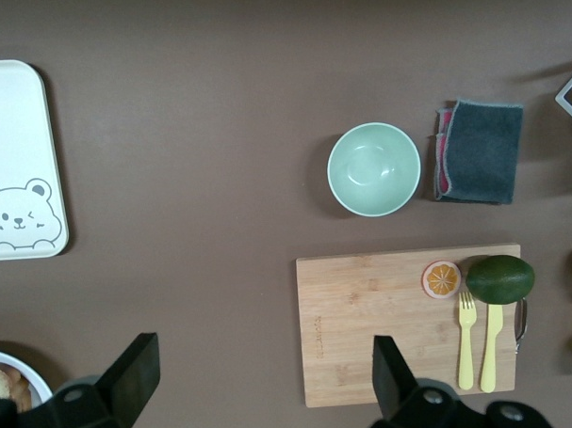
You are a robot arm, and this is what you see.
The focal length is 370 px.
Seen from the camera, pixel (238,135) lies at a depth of 51.0 cm.
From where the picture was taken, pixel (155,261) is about 53.8 cm away.
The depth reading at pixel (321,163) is 51.6 cm.
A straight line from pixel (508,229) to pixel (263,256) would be 36.6 cm long.
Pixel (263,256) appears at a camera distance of 53.7 cm.
